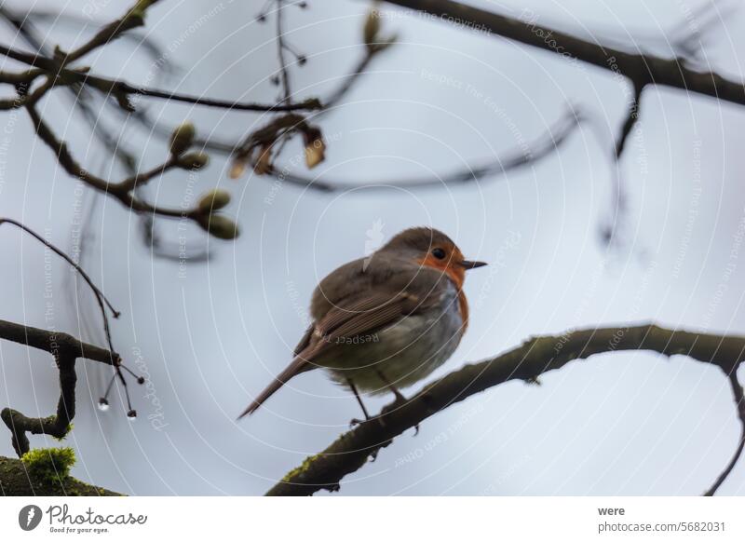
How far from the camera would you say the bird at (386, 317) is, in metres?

0.545 meters

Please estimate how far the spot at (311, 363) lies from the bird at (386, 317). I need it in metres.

0.041 meters

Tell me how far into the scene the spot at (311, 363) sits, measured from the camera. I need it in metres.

0.524 meters

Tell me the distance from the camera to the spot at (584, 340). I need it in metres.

0.509 meters

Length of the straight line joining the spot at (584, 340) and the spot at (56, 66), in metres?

0.236 meters

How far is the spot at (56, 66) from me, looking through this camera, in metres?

0.498 meters

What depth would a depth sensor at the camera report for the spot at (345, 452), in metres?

0.512 meters

